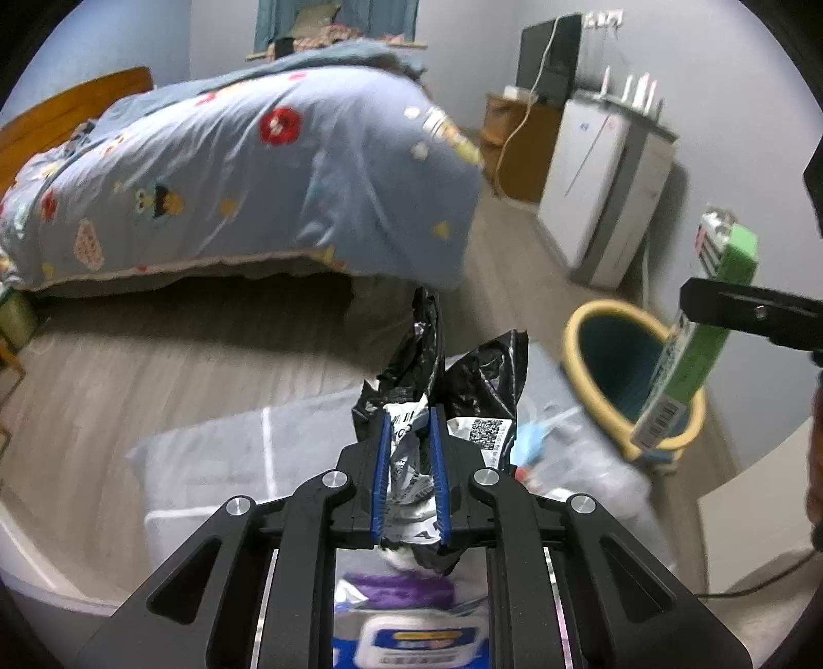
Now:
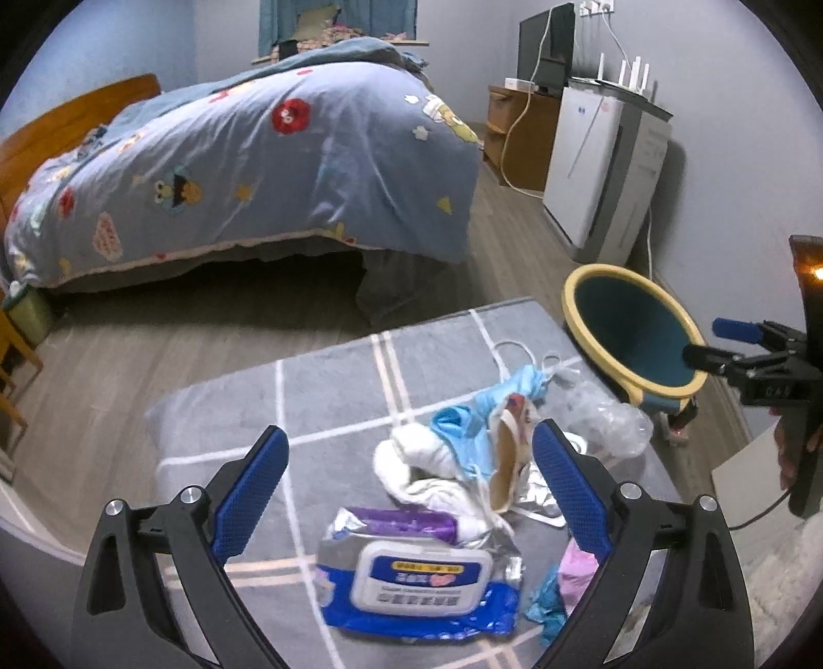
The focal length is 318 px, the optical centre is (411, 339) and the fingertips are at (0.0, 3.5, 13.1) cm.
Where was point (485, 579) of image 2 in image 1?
[481, 639]
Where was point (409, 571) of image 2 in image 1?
[410, 639]
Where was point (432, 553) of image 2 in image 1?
[431, 622]
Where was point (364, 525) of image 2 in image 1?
[364, 597]
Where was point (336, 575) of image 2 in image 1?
[340, 643]
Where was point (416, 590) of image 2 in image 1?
[417, 652]
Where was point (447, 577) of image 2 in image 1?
[445, 641]
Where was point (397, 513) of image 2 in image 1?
[395, 579]
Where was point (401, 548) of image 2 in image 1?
[402, 620]
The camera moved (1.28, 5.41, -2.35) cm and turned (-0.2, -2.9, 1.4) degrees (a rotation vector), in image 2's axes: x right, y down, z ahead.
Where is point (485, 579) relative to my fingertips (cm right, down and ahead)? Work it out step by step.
In image 1: (481, 639)
Lens distortion: too large to triangulate
Depth ≈ 18.0 cm
Right of the camera ≈ 5.4 cm
Down from the camera ≈ 17.7 cm
From the fingertips = (right, down, depth) − fingertips = (5.4, 17.7, 18.0) − (0.0, 3.5, 13.1) = (5.4, 14.2, 4.9) cm
Between the fingers? no
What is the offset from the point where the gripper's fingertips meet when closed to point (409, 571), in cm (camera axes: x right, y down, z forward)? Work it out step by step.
In image 1: (410, 639)
Lens distortion: too large to triangulate
Depth ≈ 17.0 cm
Right of the camera ≈ -0.2 cm
Down from the camera ≈ 15.5 cm
From the fingertips = (right, down, depth) − fingertips = (-0.2, 15.5, 17.0) − (0.0, 3.5, 13.1) = (-0.2, 12.0, 3.9) cm
Between the fingers? no
